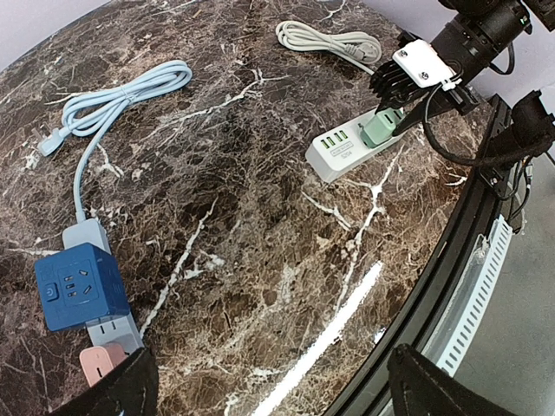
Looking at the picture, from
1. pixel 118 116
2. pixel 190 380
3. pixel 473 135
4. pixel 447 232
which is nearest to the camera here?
pixel 190 380

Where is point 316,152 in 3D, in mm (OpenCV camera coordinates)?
(54, -64, 336)

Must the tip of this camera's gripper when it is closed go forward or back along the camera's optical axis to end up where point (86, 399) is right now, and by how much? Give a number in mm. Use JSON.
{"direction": "back", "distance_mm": 37}

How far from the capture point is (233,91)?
38.0 centimetres

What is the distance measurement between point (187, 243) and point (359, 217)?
0.653 ft

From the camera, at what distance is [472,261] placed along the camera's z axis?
1.136ft

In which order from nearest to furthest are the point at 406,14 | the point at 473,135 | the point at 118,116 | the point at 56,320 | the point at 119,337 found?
the point at 56,320
the point at 119,337
the point at 118,116
the point at 473,135
the point at 406,14

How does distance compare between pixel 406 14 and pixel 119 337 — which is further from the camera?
pixel 406 14

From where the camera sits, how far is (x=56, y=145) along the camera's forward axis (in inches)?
11.36

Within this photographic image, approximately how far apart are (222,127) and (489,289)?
1.426ft

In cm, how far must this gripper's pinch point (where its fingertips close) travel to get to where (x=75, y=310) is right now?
17.5

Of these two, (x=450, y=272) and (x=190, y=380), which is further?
(x=450, y=272)

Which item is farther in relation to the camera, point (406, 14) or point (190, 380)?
point (406, 14)

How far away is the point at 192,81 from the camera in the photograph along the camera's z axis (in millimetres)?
376

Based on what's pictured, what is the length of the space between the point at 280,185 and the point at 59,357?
12.46 inches

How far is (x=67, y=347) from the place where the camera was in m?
0.237

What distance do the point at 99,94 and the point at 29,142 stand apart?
129 mm

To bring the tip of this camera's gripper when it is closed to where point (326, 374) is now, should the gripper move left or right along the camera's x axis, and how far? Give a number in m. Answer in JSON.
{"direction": "right", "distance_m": 0.057}

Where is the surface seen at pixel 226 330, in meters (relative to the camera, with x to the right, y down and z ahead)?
(-0.043, 0.120, 0.277)

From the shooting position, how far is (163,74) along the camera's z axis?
1.067 feet

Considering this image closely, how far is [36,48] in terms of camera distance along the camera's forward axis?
1.186 ft

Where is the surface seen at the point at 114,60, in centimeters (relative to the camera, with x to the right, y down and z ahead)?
(-23.5, -22.6, 37.1)

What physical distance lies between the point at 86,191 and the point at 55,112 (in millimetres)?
147

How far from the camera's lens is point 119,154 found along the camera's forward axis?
322 mm

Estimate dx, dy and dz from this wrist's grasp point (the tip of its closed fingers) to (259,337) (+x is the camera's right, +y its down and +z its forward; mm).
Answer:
(-13, 75, 187)

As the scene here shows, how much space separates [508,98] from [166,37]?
0.742 m

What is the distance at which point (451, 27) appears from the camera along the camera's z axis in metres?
0.210
